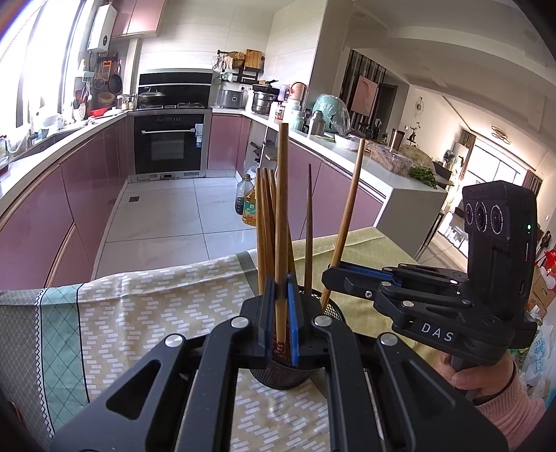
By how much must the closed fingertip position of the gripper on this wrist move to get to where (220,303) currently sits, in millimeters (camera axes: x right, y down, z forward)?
(-84, 75, 152)

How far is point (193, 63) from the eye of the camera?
1.890 m

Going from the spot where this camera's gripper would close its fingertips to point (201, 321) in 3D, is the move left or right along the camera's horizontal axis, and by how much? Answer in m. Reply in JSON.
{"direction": "left", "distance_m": 0.104}

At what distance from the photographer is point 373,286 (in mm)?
135

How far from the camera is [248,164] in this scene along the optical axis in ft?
6.745

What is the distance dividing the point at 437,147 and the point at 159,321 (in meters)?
6.531

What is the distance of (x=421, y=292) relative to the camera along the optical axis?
11.3 centimetres

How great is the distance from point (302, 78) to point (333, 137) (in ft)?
2.428

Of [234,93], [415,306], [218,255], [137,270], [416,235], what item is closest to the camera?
[415,306]

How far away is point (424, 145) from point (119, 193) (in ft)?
19.424

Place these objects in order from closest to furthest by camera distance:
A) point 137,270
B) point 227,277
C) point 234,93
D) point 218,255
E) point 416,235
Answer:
point 227,277 → point 416,235 → point 137,270 → point 218,255 → point 234,93

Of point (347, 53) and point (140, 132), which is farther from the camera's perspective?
point (347, 53)

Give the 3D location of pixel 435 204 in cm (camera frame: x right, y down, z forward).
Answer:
(80.7, -10.9, 88.9)

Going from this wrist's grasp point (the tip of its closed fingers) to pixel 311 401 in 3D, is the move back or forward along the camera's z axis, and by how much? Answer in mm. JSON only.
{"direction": "forward", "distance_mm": 55}

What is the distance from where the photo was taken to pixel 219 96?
214.2 cm

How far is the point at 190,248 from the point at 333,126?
4.604ft

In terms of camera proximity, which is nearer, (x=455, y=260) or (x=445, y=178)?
(x=445, y=178)

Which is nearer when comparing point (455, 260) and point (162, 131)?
point (162, 131)

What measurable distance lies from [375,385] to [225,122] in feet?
7.797

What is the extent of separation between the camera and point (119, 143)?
1480mm

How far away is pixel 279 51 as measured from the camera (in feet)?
6.006

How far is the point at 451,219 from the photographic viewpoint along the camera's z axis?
351.8cm

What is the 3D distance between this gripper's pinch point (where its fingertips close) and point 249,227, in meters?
1.618

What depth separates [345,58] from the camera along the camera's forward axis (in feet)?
8.343

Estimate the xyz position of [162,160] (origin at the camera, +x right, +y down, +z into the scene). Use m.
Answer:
(-1.261, -0.703, 1.986)

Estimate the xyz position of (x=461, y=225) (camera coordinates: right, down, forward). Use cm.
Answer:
(383.8, -0.5, 329.2)

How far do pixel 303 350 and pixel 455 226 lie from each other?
499.4 cm
